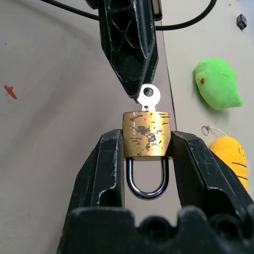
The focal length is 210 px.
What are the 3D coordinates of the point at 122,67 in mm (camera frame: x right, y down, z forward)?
(-2, -29, 103)

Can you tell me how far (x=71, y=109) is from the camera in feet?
0.737

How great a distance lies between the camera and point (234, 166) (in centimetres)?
27.5

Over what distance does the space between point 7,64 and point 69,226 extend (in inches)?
7.91

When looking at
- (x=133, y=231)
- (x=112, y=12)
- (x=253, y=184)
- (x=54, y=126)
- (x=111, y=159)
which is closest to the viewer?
(x=133, y=231)

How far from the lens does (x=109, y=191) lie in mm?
63

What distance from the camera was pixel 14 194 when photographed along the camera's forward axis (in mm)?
170

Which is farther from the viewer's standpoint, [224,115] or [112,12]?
[224,115]

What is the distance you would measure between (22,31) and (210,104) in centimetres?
28.7

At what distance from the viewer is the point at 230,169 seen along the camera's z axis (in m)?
0.068

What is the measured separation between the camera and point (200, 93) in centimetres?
35.3

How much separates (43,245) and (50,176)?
55mm

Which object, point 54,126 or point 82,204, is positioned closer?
point 82,204

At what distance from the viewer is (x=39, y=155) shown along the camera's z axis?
0.191 m

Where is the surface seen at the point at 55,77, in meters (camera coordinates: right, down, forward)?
(-0.077, -0.054, 0.228)

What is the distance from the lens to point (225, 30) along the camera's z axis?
0.534m

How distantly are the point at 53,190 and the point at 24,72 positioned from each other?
120 mm
